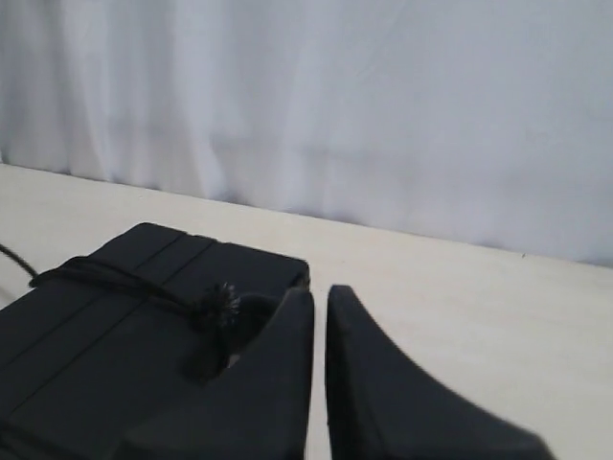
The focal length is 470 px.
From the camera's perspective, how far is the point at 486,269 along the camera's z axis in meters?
0.64

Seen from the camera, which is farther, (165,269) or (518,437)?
(165,269)

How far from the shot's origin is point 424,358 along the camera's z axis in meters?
0.46

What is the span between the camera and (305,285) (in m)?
0.46

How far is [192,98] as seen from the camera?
0.73 metres

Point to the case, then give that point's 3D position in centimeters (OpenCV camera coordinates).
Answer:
[106, 325], at (-15.3, 8.9, 36.7)

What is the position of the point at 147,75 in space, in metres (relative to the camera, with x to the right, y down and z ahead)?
(-0.243, -0.208, 0.734)

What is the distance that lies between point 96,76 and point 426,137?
20.73 inches

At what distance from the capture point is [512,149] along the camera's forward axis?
62.3 centimetres

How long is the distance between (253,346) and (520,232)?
662mm

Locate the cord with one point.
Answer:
(124, 277)

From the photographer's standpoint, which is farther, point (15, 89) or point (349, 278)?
point (15, 89)

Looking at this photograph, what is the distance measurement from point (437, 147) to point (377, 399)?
61.9 cm

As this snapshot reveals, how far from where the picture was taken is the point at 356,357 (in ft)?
0.27

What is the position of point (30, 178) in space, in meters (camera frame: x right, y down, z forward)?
(-0.464, -0.053, 0.804)

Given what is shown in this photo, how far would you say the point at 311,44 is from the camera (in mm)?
640

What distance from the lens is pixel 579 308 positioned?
56.8 centimetres

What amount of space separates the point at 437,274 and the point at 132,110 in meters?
0.54

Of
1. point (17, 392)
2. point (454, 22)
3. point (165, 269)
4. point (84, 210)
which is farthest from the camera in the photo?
point (84, 210)
